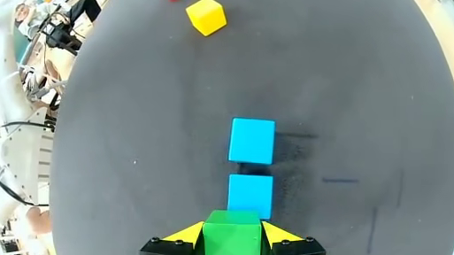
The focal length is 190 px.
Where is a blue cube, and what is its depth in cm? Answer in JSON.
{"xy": [252, 140], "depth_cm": 12.9}
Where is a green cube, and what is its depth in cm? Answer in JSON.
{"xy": [232, 233], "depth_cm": 9.0}
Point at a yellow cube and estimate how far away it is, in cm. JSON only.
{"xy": [207, 16], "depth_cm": 15.0}
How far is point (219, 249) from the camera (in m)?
0.09
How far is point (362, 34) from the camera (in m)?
0.15
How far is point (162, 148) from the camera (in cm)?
16.8
